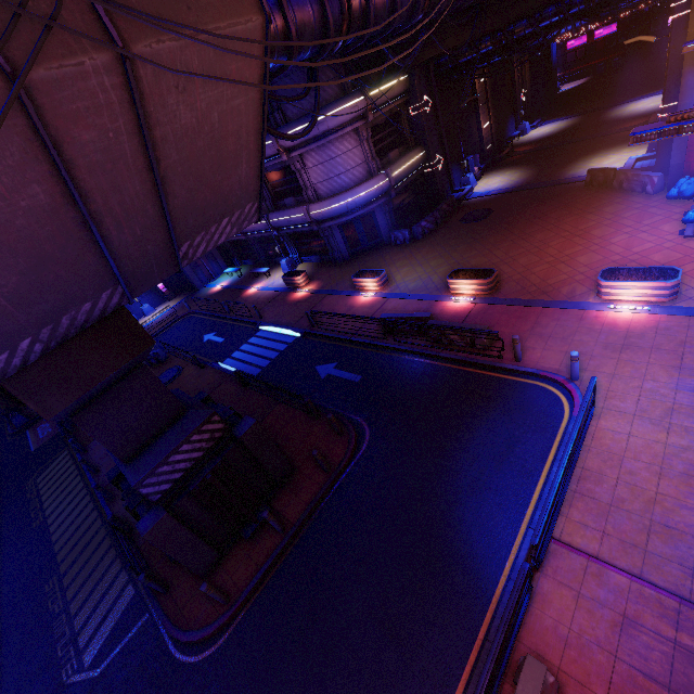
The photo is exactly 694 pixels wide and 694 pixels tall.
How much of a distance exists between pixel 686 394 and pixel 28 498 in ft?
89.0

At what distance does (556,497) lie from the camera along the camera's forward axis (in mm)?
7949

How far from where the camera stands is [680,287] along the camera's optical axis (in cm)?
1207

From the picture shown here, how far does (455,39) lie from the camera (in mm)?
19766

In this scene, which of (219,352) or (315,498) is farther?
(219,352)

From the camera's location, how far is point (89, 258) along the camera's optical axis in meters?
6.63

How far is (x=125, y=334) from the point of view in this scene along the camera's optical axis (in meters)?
8.32

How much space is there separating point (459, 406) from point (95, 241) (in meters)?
10.9

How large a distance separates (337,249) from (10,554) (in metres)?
23.6

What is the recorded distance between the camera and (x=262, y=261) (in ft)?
109

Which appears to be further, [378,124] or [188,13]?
[378,124]

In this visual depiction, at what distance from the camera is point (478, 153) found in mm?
31047

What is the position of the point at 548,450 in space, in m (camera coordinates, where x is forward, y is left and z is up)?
(9.60, -5.57, -2.87)

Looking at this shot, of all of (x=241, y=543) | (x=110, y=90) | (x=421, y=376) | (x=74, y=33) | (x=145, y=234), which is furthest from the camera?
(x=421, y=376)

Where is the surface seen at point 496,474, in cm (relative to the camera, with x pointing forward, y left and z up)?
(963, -414, -354)

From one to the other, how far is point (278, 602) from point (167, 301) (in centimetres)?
3369

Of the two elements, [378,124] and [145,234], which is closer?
[145,234]

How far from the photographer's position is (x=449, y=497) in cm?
962

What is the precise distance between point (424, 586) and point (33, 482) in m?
21.3

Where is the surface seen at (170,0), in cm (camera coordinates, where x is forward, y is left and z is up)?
(516, 262, 515)

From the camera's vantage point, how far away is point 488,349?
41.7 feet

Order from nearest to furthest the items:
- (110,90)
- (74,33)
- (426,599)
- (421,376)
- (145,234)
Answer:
(74,33), (110,90), (145,234), (426,599), (421,376)

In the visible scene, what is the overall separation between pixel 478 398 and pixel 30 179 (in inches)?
477
